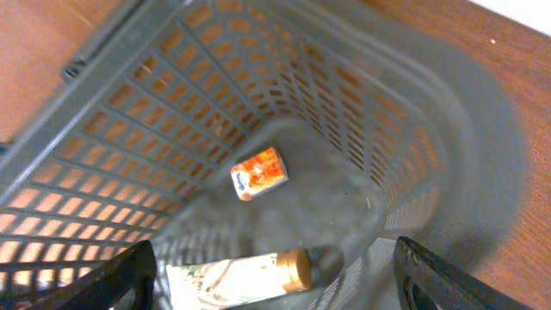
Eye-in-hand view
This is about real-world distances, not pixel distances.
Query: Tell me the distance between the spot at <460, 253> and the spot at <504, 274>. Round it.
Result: ~30 centimeters
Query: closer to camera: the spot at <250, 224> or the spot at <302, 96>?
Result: The spot at <302, 96>
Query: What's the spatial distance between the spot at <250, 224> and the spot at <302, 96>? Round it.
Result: ~20 centimeters
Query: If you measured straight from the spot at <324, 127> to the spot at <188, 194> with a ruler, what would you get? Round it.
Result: ~23 centimeters
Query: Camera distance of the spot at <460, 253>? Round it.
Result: ~11 centimeters
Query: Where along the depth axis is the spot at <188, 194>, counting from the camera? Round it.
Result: ~43 centimeters
